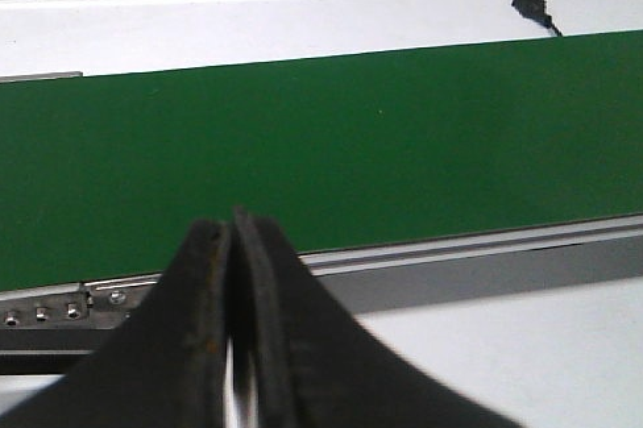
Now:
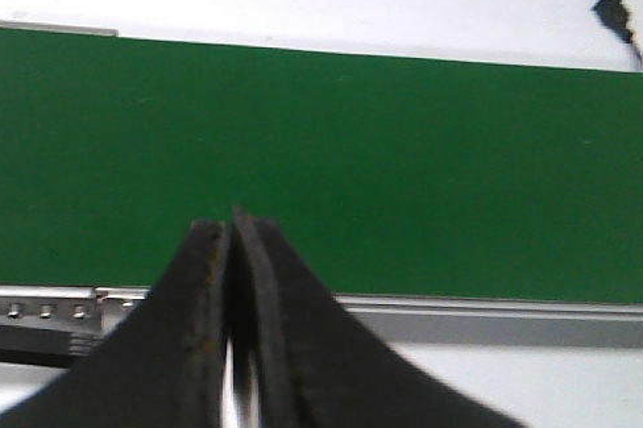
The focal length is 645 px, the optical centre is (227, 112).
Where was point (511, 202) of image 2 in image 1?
[461, 157]
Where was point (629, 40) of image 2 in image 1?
[548, 24]
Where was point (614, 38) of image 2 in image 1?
[535, 25]
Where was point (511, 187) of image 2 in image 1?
[459, 145]
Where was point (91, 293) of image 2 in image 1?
[80, 287]
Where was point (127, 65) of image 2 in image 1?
[94, 97]
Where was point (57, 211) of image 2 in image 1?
[43, 225]
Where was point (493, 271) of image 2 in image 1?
[454, 216]
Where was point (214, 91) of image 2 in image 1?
[176, 107]
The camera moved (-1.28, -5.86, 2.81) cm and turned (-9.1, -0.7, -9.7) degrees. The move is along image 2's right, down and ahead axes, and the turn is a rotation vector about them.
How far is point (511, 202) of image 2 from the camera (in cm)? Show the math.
Same point in image 1: (461, 157)
Lens distortion: small
Corrected for the turn = (461, 157) rotated by (9.1, 0.7, 9.7) degrees = (467, 94)
Shift in y = 94 - 202 = -108 px
Pixels from centre = 94 - 112 = -18 px
Depth = (focal length * move down - pixels from centre * move ahead) / shift = (645 * (-5.86) - (-18) * 2.81) / (-108) = (-3779.7 - (-50.58)) / (-108) = -3729.12 / (-108) = 34.5 cm
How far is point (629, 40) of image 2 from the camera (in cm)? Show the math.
Same point in image 1: (548, 24)
Lens distortion: small
Corrected for the turn = (548, 24) rotated by (9.1, 0.7, 9.7) degrees = (587, -25)
Shift in y = -25 - 40 = -65 px
Pixels from centre = -25 - 112 = -137 px
Depth = (focal length * move down - pixels from centre * move ahead) / shift = (645 * (-5.86) - (-137) * 2.81) / (-65) = (-3779.7 - (-384.97)) / (-65) = -3394.73 / (-65) = 52.2 cm
